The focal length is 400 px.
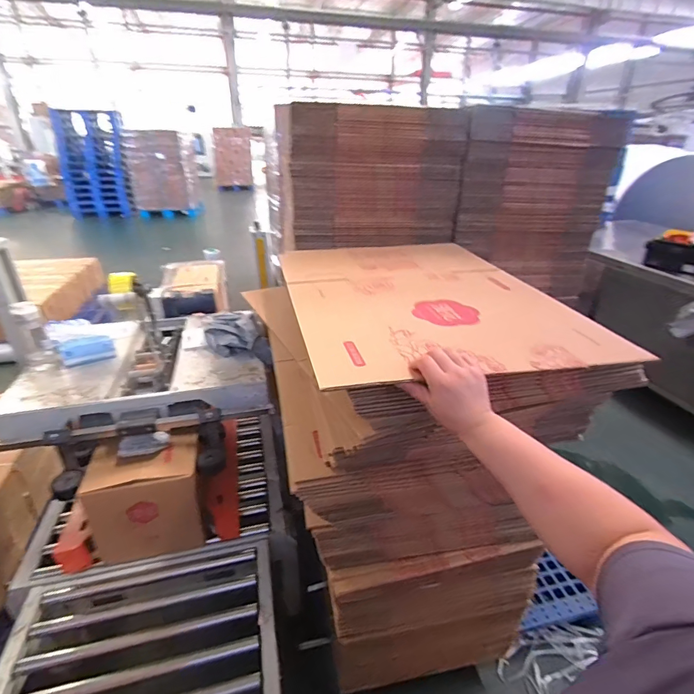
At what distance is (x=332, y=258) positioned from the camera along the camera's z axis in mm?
1118

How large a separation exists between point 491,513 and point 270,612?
0.606 metres

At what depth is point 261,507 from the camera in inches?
51.70

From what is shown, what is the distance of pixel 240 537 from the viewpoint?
120.5 centimetres

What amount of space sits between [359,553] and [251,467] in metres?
0.730

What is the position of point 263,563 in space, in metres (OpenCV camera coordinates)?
(-0.236, 0.615, 1.147)

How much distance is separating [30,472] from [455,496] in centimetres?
175.6

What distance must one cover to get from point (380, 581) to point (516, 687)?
95.6 cm

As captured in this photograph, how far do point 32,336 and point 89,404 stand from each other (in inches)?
15.21

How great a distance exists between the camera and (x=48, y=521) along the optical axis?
126.2 centimetres

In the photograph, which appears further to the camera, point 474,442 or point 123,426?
point 123,426

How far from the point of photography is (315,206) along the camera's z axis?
1258mm

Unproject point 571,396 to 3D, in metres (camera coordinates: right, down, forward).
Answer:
(0.403, 0.090, 0.725)

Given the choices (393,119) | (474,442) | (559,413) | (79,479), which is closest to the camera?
(474,442)

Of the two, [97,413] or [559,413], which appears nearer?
[559,413]

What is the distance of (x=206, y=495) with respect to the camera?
1.172m

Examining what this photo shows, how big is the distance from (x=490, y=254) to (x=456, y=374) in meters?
1.071

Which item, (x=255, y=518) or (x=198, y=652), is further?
(x=255, y=518)

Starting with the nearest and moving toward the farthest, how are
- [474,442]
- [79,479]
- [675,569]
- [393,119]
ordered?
[675,569]
[474,442]
[79,479]
[393,119]

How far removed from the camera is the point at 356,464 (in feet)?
2.327

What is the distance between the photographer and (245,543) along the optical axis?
119.7cm

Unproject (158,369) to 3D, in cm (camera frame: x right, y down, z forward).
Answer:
(-57.9, 6.9, 124.0)

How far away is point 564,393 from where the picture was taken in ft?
2.322
